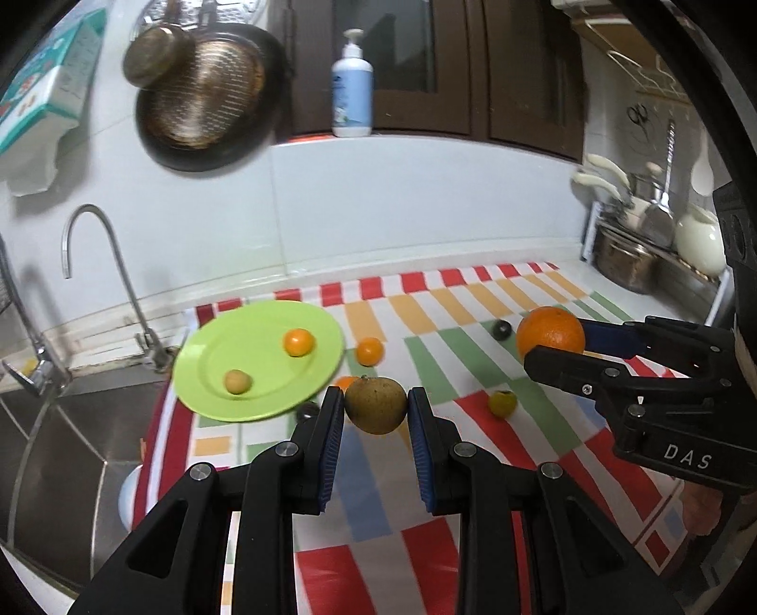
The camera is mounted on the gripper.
Pretend the robot grabs the striped cloth at column 544, row 505 and brings it to the green plate at column 213, row 369. Does the gripper carry it left or right in the frame? Return JSON. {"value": "left"}
Look at the small tan fruit at column 238, row 381. Is the striped cloth at column 544, row 505 closer to the camera than that, or farther? Return JSON. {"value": "closer"}
Where is the green plate at column 213, row 369 vertically in the frame compared to the pump bottle, up or down? Return JSON. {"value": "down"}
